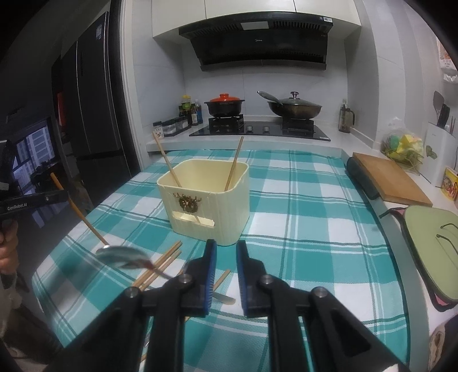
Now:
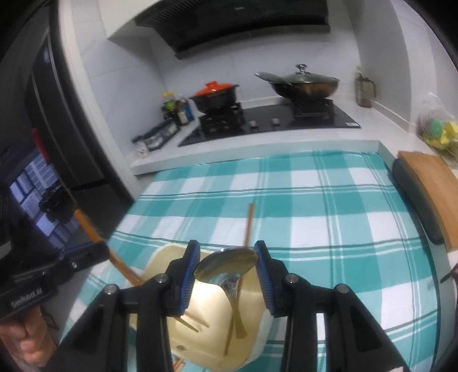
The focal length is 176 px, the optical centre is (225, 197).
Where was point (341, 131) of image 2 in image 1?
[315, 141]
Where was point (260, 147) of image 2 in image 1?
[251, 143]
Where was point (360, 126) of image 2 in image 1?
[330, 140]
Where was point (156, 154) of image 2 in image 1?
[169, 138]
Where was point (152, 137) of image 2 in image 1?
[169, 125]
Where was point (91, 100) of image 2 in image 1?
[131, 82]
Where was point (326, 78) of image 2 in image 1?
[312, 104]
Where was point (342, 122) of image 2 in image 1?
[317, 136]
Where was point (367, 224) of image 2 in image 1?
[318, 188]
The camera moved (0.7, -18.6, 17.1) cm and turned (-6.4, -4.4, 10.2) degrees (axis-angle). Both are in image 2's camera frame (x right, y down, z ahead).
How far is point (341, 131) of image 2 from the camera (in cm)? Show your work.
Match in image 1: (315, 141)
Lens distortion: too large to triangulate
Depth ≈ 47.2 cm
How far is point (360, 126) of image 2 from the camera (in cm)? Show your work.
Match in image 1: (330, 140)
Lens distortion: too large to triangulate
Depth ≈ 45.8 cm
